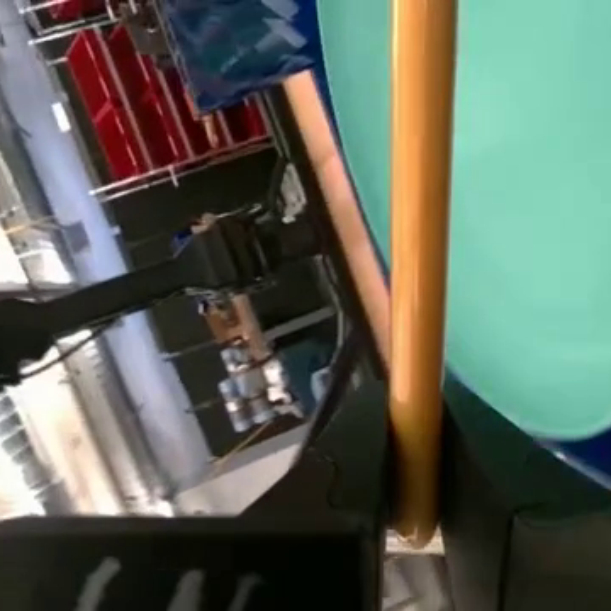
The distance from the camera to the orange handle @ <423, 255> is 7.6 centimetres.
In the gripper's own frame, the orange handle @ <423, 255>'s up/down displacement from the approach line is 3.6 centimetres up.
